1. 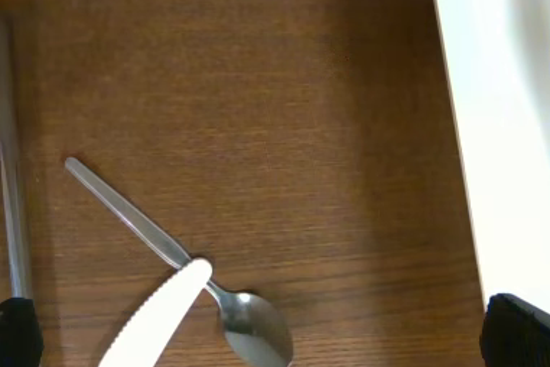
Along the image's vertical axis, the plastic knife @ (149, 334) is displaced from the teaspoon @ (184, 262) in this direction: down.
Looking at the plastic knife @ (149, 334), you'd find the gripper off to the right in this shot.
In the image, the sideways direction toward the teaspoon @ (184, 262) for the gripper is left.
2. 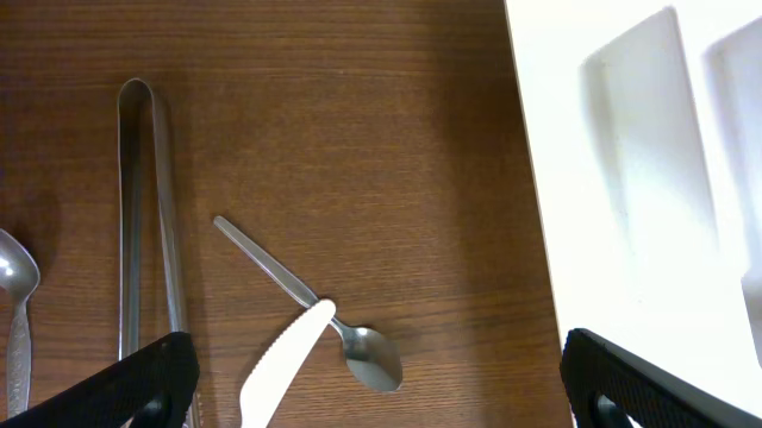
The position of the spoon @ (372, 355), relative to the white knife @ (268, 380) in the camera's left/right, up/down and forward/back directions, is 5.8 centimetres to the right, 1.6 centimetres up and 0.3 centimetres back.
